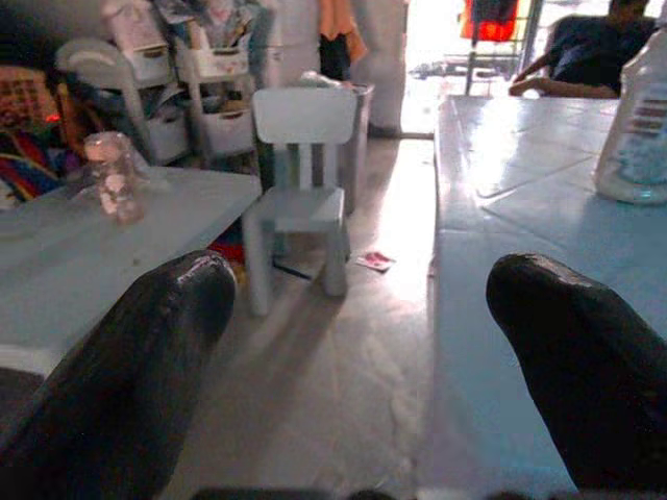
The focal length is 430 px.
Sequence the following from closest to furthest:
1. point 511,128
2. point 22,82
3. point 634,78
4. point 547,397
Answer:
point 547,397 → point 634,78 → point 511,128 → point 22,82

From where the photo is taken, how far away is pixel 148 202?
100.1 cm

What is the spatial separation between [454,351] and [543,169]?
29.4 cm

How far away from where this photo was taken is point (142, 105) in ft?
4.754

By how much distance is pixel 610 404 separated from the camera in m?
0.065

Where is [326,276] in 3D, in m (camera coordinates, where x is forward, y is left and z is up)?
(1.375, 0.030, -0.082)

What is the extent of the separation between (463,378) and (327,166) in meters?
1.346

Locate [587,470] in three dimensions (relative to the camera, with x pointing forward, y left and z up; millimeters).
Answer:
(72, -43, -37)

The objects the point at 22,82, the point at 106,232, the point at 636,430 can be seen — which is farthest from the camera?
the point at 22,82

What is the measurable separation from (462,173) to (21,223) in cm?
95.9

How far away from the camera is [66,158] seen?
1.214 meters

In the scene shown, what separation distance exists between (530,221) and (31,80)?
155.1 centimetres

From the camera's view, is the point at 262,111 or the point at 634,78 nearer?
the point at 634,78

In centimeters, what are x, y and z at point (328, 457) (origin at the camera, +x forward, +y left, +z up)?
(92.0, 1.6, -44.8)

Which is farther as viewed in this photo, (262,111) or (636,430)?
(262,111)

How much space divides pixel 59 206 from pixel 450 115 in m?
0.901

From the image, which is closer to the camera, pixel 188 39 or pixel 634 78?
pixel 634 78

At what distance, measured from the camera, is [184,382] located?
7.5cm

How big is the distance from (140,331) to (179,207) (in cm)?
97.0

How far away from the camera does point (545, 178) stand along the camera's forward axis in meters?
0.381

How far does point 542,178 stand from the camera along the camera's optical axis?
0.381 m

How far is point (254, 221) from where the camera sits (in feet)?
3.851

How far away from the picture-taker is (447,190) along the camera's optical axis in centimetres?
36.0
